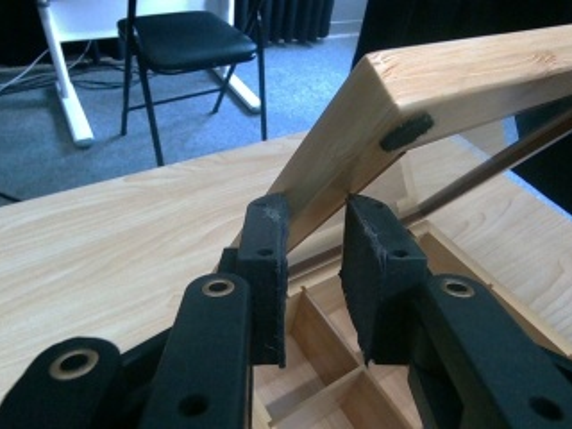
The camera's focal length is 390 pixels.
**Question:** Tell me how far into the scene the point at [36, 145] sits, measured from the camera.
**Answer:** about 143.1 centimetres

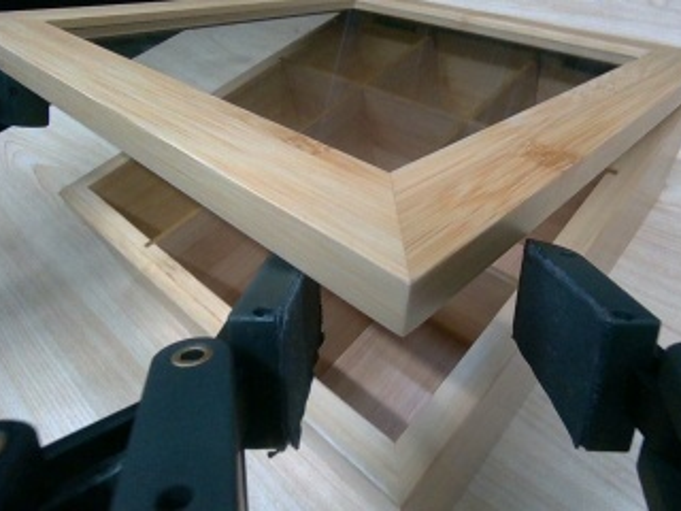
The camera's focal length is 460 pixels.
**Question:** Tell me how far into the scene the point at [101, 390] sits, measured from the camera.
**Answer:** about 25.2 centimetres

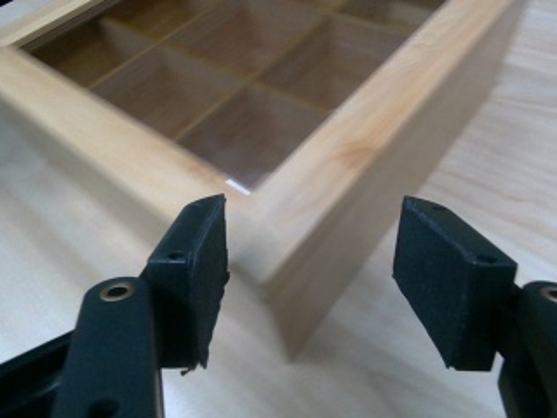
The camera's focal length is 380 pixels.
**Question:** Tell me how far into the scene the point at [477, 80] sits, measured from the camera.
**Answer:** about 21.6 centimetres

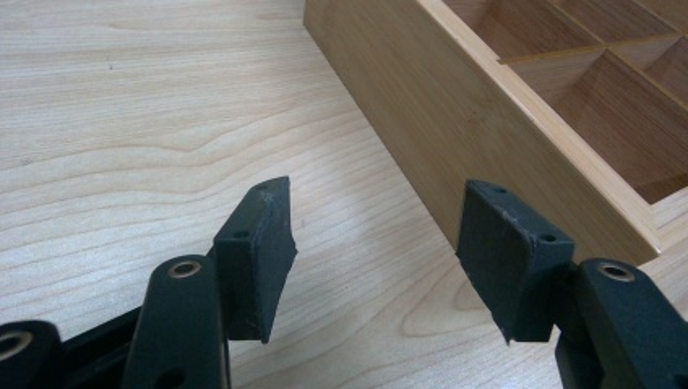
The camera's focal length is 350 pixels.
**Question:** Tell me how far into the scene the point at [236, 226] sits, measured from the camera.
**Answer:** about 7.6 centimetres

